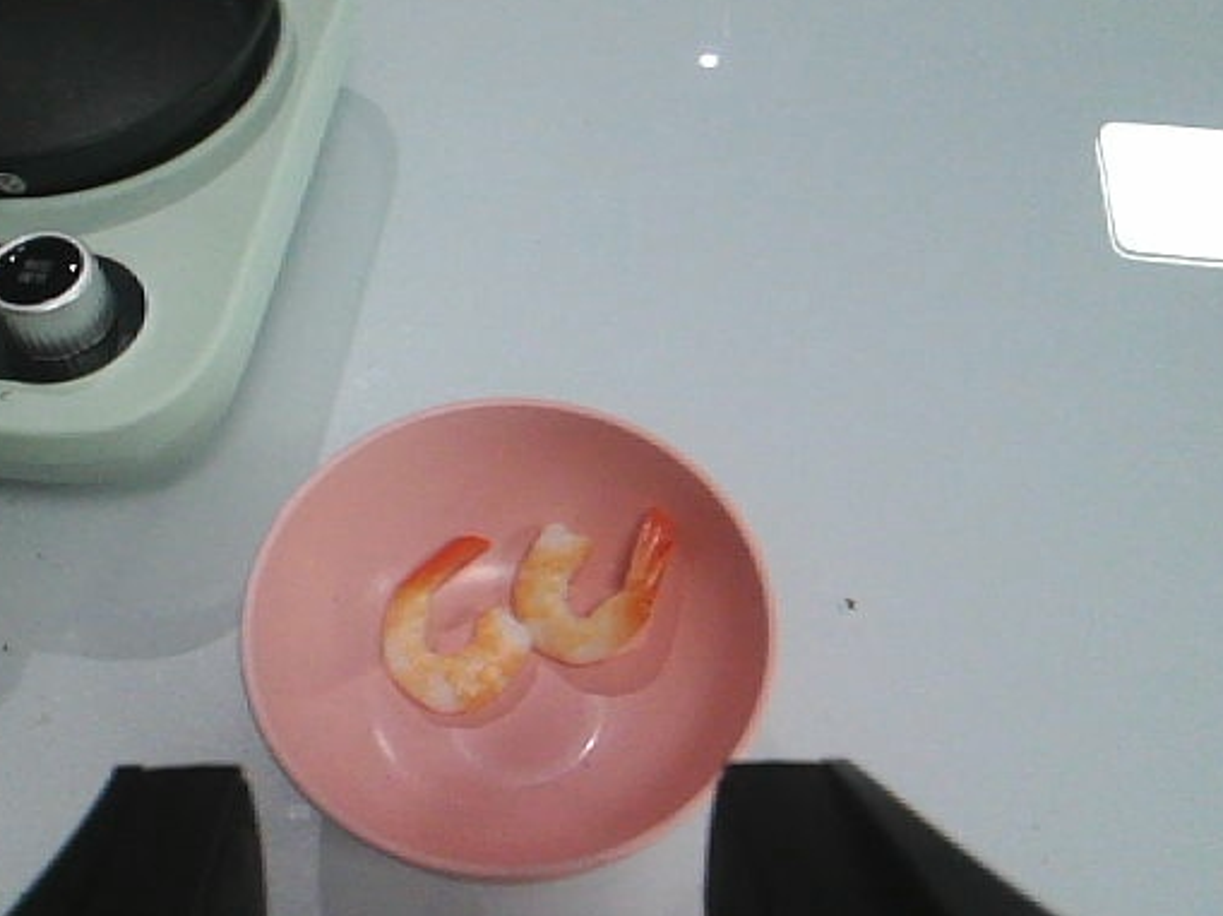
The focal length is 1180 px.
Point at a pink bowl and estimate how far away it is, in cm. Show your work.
Position in the image: (551, 782)
Endpoints: (243, 639), (770, 639)
Apparent span = 770 − 243 = 527 px
True span ≈ 13.3 cm
Distance from the camera = focal length × true span ÷ apparent span = 1180 × 13.3 ÷ 527 = 29.8 cm
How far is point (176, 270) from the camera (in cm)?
36.4
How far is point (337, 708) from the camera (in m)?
0.325
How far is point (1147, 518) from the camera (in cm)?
37.1
